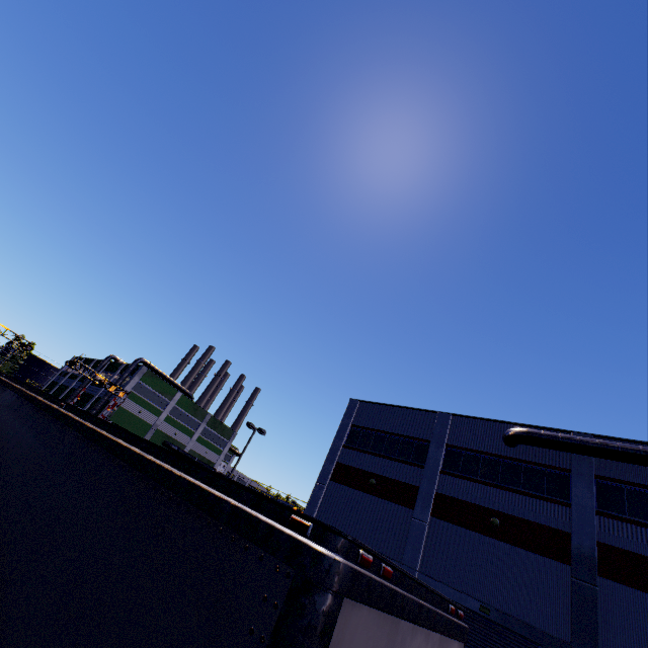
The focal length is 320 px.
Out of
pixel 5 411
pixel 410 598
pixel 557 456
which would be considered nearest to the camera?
pixel 410 598

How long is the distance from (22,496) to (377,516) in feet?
74.0

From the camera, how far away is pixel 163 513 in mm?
2174

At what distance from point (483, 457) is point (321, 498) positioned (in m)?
12.0

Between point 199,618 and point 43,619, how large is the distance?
137cm

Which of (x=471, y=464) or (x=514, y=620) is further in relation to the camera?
(x=471, y=464)

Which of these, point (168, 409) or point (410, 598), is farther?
point (168, 409)

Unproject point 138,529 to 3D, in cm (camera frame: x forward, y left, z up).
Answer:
(220, 126, -139)

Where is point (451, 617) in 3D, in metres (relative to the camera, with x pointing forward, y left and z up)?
(2.60, -1.02, -2.35)

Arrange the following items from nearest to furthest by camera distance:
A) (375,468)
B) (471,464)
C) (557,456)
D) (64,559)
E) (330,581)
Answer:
(330,581), (64,559), (557,456), (471,464), (375,468)

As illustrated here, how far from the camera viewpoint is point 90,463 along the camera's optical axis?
10.1ft

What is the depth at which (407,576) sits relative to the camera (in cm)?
209

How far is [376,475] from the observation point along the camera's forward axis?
23672 millimetres

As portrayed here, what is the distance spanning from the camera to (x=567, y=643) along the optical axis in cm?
1419

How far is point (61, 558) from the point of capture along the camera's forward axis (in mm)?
2383

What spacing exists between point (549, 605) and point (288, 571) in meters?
21.3

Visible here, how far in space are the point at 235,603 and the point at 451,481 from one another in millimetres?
23011

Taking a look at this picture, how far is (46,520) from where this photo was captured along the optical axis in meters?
2.80

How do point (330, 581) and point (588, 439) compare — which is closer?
point (330, 581)

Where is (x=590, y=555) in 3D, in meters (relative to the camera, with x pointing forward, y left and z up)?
(15.59, -12.83, -11.13)

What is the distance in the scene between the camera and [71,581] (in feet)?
7.14

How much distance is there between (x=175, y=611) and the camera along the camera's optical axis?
5.49 feet

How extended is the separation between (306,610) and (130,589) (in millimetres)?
1214
